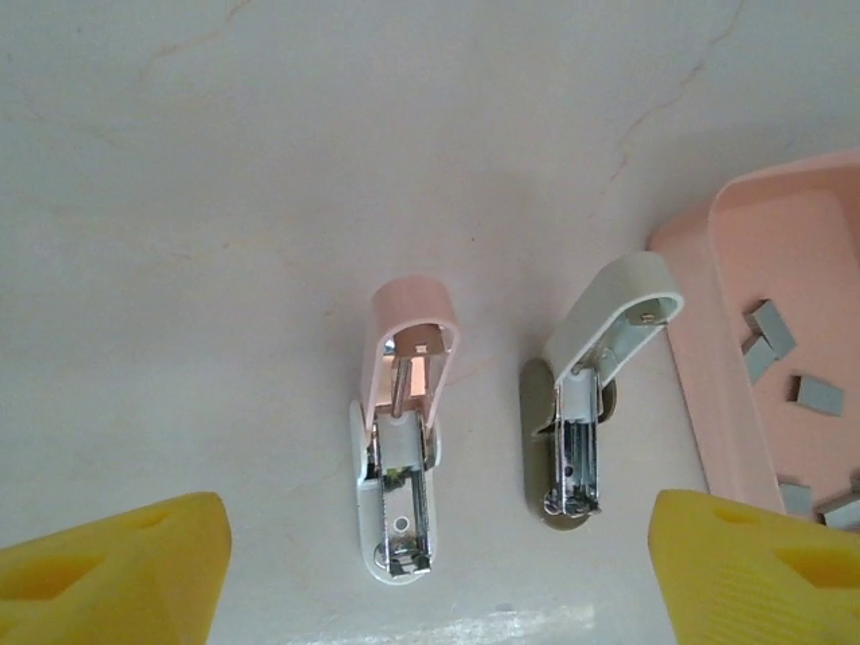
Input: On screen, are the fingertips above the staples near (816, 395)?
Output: No.
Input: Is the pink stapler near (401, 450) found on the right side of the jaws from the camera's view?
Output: no
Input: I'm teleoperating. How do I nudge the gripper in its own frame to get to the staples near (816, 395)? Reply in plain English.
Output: The hand-frame displacement from the fingertips to the staples near (816, 395) is 17.3cm right, 6.1cm down and 13.2cm forward.
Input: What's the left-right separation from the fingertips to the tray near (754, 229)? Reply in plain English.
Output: Roughly 14.7cm right.
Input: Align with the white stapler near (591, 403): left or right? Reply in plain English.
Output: I'm going with right.
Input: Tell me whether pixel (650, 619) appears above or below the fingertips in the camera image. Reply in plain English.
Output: Pixel (650, 619) appears below the fingertips in the camera image.
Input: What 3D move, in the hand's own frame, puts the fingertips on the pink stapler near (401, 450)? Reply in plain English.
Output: Measured from the fingertips in the tool frame, the pink stapler near (401, 450) lies 1.2cm left, 4.2cm down and 6.9cm forward.
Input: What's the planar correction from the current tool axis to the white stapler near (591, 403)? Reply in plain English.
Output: It's 5.6cm right and 3.8cm down in the gripper's frame.
